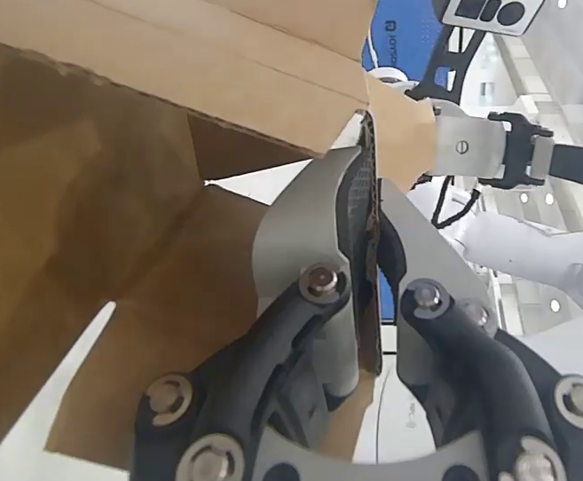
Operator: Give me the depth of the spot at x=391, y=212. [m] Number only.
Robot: 0.110
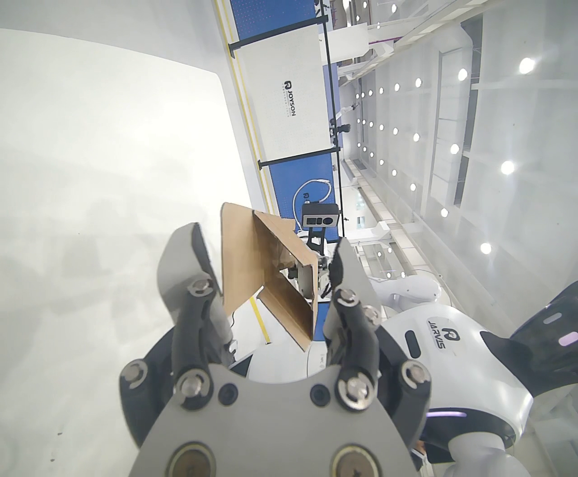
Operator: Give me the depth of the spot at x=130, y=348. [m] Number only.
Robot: 0.273
